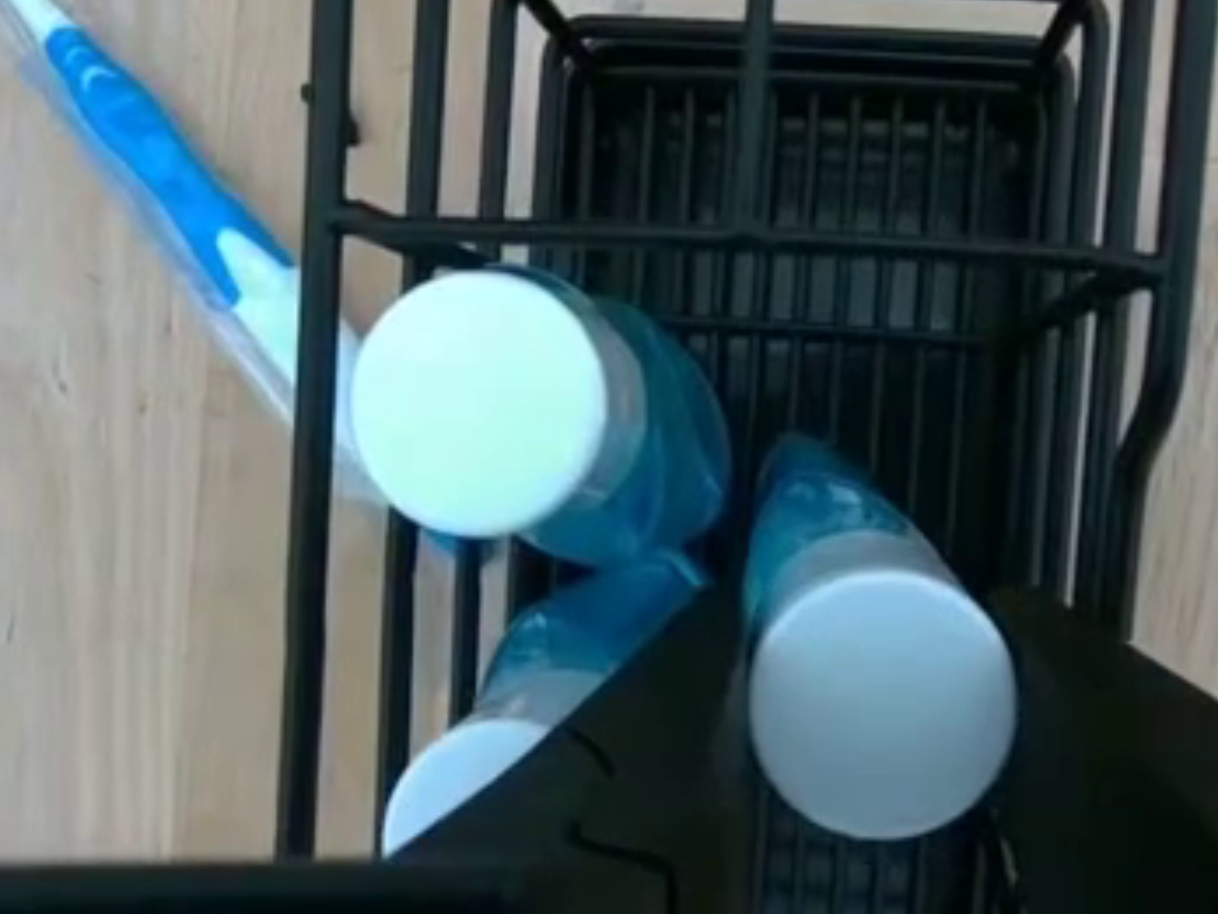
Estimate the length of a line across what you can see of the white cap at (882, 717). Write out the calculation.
Physical size ≈ 2.1 cm
Edges: (882, 569), (882, 838)
Size in the image = 838 − 569 = 269 px
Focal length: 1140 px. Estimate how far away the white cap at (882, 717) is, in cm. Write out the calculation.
Distance from the camera = focal length × physical size ÷ size in the image = 1140 × 2.1 ÷ 269 = 8.9 cm
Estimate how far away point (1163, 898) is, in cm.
6.6
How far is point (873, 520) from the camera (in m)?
0.109
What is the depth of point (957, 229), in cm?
18.5
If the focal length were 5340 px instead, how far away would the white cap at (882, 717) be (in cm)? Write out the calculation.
Distance from the camera = focal length × physical size ÷ size in the image = 5340 × 2.1 ÷ 269 = 41.7 cm
